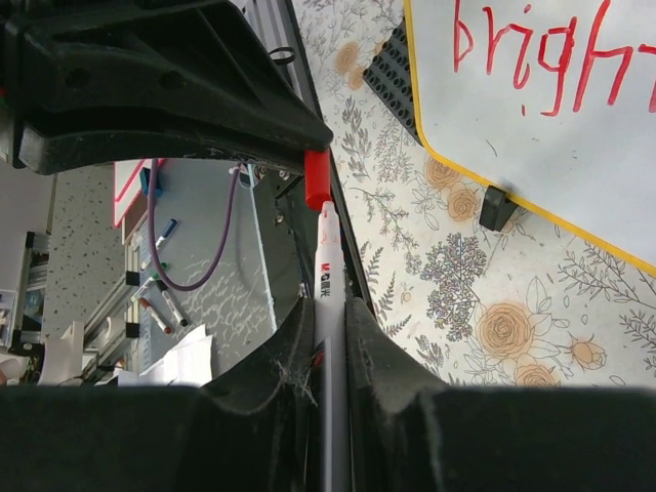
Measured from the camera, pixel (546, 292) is 297 millimetres away.
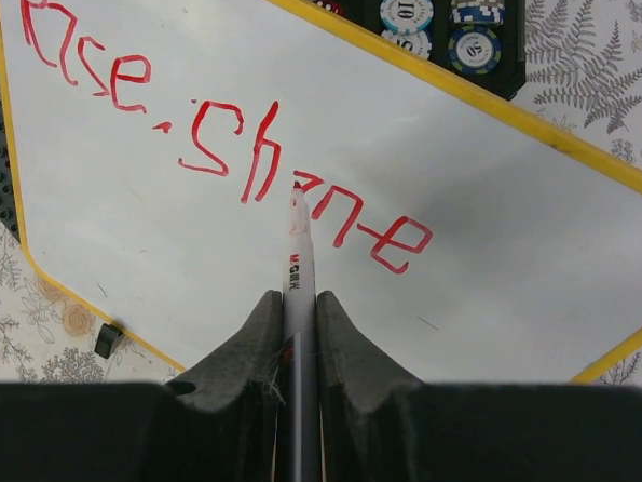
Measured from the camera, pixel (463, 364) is 232 millimetres away.
